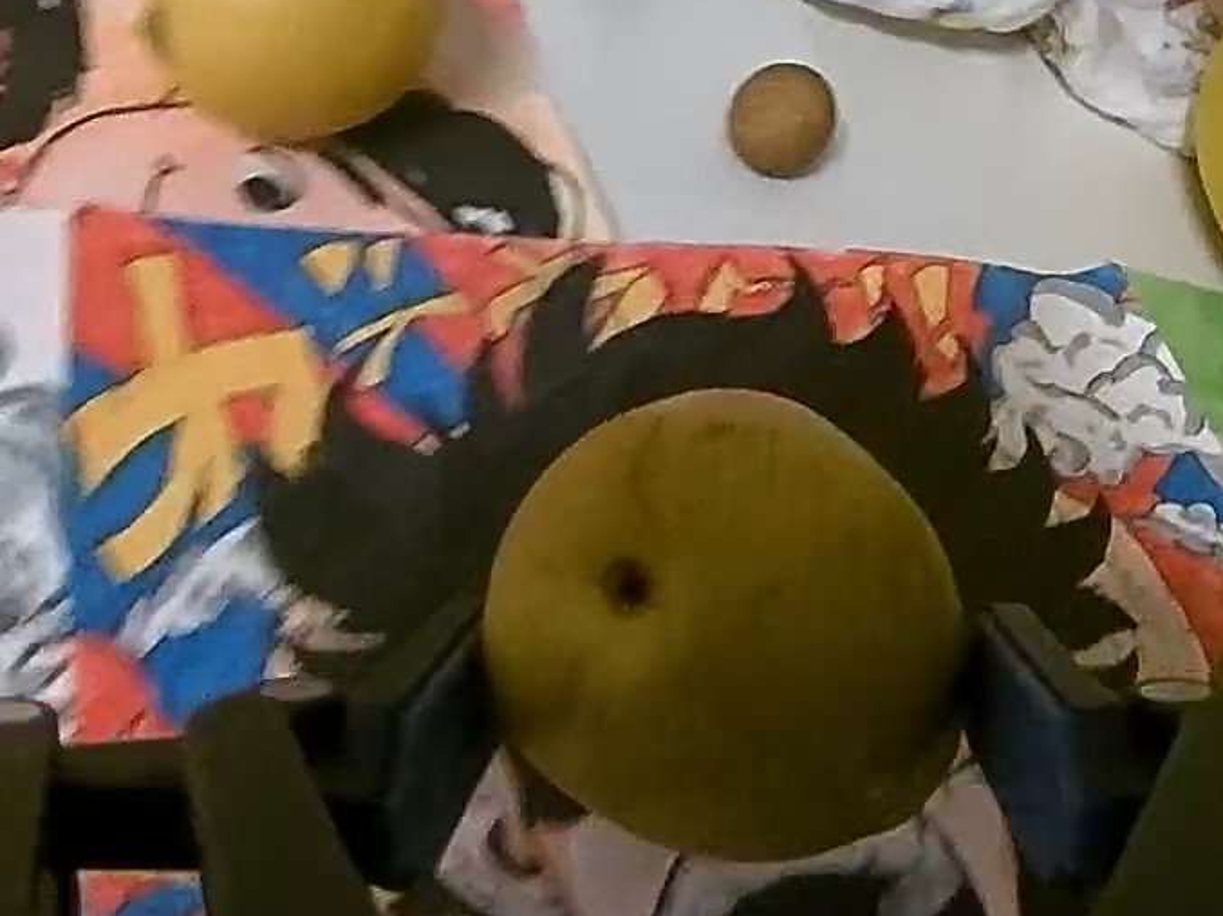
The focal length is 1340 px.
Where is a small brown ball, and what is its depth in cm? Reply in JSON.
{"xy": [783, 121], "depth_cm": 32.2}
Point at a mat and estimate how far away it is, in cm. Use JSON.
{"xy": [219, 429], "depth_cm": 22.4}
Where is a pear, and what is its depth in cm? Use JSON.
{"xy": [725, 627], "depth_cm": 12.1}
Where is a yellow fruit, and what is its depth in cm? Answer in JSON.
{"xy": [300, 4], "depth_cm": 24.4}
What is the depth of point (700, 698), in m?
0.119
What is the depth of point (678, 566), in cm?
12.4
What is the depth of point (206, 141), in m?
0.261
